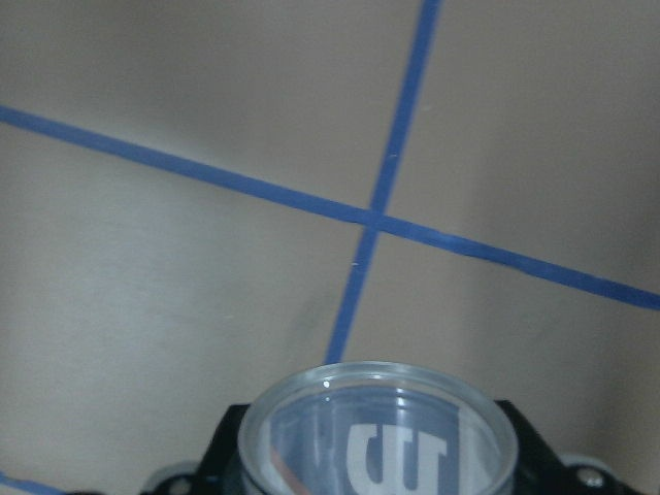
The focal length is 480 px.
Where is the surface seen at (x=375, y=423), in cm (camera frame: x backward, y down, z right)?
(-17.8, 6.5, 1.7)

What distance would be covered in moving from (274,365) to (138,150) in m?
0.15

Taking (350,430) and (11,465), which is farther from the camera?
(11,465)

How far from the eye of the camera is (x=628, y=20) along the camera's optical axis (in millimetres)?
252

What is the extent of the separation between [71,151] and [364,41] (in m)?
0.18

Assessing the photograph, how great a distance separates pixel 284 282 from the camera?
11.19 inches

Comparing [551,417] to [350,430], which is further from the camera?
[551,417]

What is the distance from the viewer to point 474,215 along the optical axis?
272 millimetres

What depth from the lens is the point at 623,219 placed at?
268 millimetres

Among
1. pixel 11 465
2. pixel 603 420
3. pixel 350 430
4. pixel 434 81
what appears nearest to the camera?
pixel 350 430

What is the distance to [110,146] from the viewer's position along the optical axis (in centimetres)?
27.6

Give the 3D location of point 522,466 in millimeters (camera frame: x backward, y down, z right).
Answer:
(-124, 57, 50)

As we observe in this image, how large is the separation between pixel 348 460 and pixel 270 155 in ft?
0.55

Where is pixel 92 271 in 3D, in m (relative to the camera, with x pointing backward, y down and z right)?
(-0.289, 0.014, -0.145)

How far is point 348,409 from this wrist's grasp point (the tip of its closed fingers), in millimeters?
18

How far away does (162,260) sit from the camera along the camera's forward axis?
0.938 ft

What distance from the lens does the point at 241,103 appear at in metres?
0.27

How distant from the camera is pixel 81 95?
27.3 cm

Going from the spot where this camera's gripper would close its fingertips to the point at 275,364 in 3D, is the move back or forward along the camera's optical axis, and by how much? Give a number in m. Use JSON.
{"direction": "forward", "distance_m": 0.132}

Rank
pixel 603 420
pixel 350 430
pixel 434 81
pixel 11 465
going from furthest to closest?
pixel 11 465
pixel 603 420
pixel 434 81
pixel 350 430

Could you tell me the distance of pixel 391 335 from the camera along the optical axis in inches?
11.26

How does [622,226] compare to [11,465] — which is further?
[11,465]

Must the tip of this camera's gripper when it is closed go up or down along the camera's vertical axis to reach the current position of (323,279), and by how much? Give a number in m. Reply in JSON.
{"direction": "up", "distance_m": 0.040}

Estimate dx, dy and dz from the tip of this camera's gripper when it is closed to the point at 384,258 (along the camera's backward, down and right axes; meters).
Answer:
(-0.118, -0.053, 0.018)

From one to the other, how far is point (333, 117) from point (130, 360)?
0.19 meters

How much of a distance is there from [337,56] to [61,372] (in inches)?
10.08

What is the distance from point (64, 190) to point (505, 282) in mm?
264
